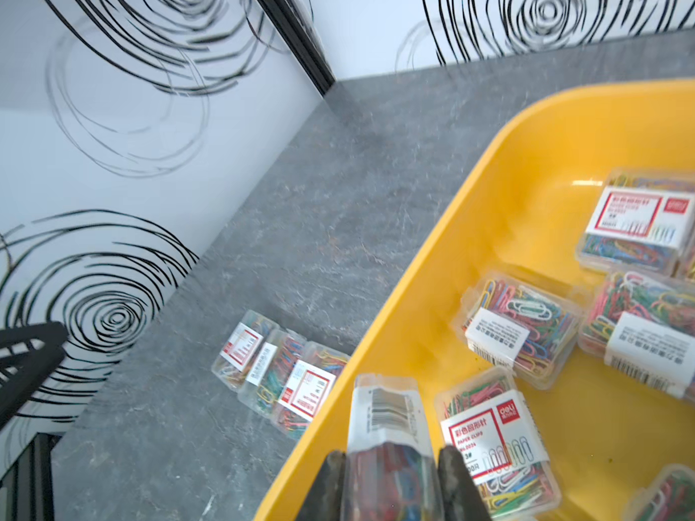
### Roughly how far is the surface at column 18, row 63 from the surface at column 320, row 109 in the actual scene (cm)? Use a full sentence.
As the crow flies, the surface at column 18, row 63 to the surface at column 320, row 109 is 38.1 centimeters.

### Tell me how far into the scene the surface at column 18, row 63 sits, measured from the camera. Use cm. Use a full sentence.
The scene depth at the surface at column 18, row 63 is 48.2 centimeters.

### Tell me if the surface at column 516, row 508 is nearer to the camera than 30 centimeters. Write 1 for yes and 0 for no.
1

